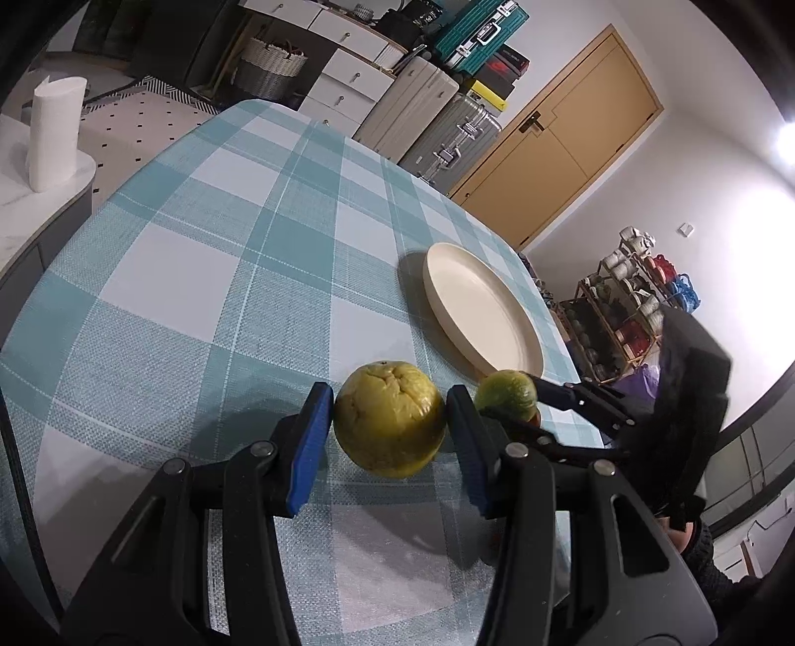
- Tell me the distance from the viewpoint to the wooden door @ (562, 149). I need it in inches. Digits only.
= 85.9
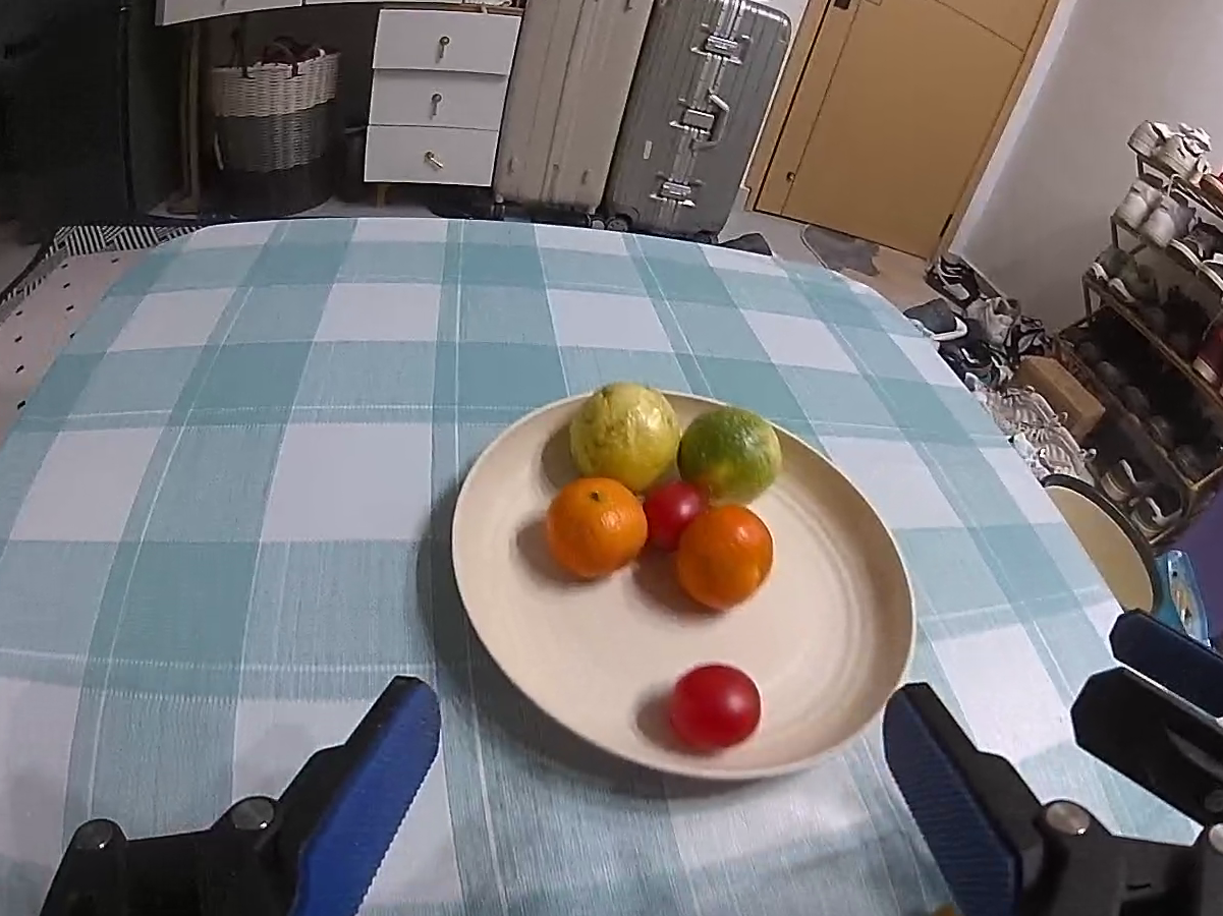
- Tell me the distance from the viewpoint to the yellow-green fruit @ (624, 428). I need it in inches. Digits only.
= 12.1
